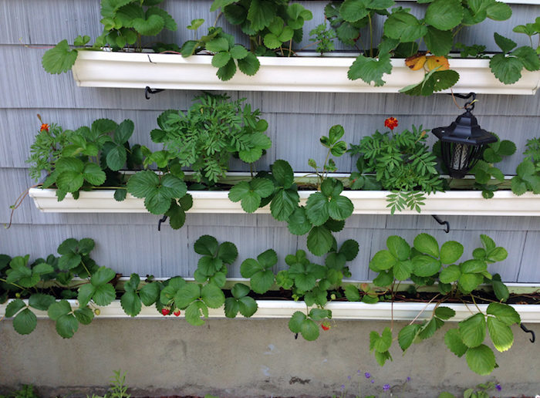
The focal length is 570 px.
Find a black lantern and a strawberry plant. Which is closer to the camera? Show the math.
Black lantern: at (463, 141), depth ≈ 141.7 cm
Strawberry plant: at (450, 286), depth ≈ 168.1 cm
Comparison: 141.7 < 168.1
Closer: black lantern
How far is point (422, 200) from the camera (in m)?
1.54
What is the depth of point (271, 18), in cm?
142.3
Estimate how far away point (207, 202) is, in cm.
154.0
